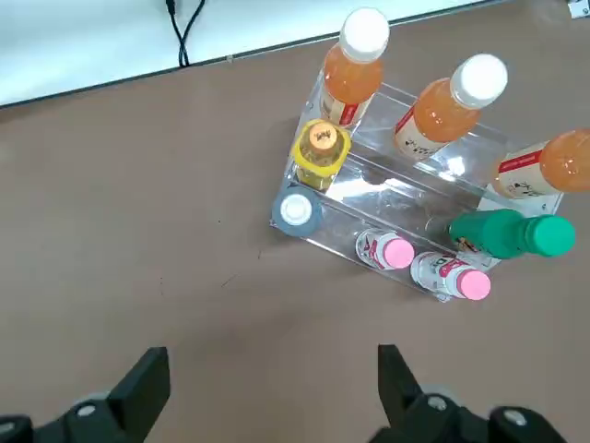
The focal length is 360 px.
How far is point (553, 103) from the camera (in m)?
0.657
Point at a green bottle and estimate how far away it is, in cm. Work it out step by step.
Pixel: (501, 233)
Edge pixels: (510, 209), (513, 256)
Apparent span = sqrt((513 - 510)^2 + (256 - 209)^2) = 47 px
Actual span: about 5.9 cm
Depth = focal length * actual span / apparent span = 360 * 5.9 / 47 = 45.2 cm
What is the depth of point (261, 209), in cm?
67.8
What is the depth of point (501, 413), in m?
0.092
